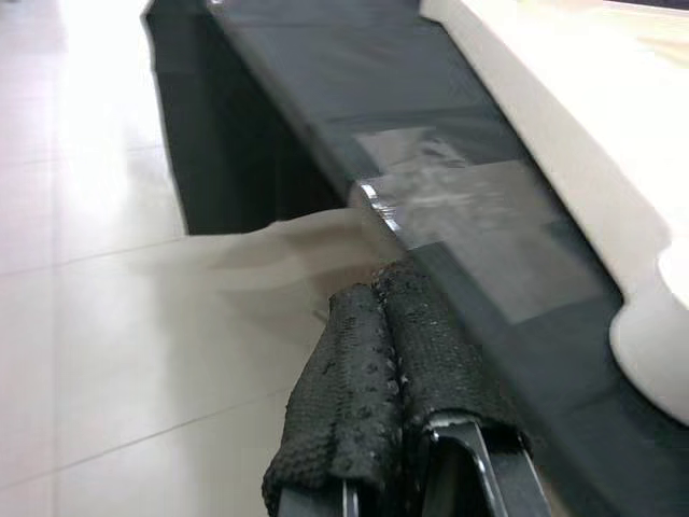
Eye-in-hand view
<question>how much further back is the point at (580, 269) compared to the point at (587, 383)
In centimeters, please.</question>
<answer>The point at (580, 269) sits deeper in the scene than the point at (587, 383), by 4.6 centimeters.</answer>
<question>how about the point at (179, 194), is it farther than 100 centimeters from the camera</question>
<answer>No.</answer>
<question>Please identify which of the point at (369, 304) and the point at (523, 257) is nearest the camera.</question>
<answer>Of the point at (369, 304) and the point at (523, 257), the shallower in depth is the point at (369, 304).</answer>
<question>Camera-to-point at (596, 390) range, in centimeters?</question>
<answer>The scene depth at the point at (596, 390) is 15.6 centimeters.</answer>
